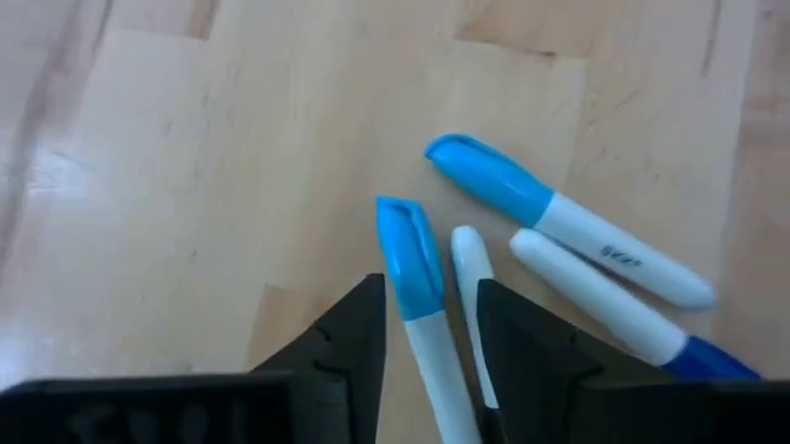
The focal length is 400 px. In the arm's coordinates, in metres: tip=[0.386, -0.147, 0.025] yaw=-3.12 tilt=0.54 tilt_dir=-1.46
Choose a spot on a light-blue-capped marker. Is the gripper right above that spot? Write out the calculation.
Light-blue-capped marker: pixel (414, 296)
Going straight down, the gripper lands at: (435, 295)
Offset right in the image ≈ -0.006 m
Offset up in the image ≈ -0.001 m
Image right, in the arm's axes = (cos(yaw), sin(yaw)) = (cos(-3.12), sin(-3.12)) = (-1.000, -0.022)
Image up, in the arm's axes = (-sin(yaw), cos(yaw)) = (0.022, -1.000)
Move = offset right * image right + offset up * image up = -0.006 * (-1.000, -0.022) + (-0.001) * (0.022, -1.000) = (0.006, 0.001) m
New position = tip + move = (0.386, -0.147) + (0.006, 0.001) = (0.392, -0.146) m
Length of the move = sqrt(0.006^2 + 0.001^2) = 0.006 m
Lined up (within 0.02 m)? 0.006 < 0.02, so yes
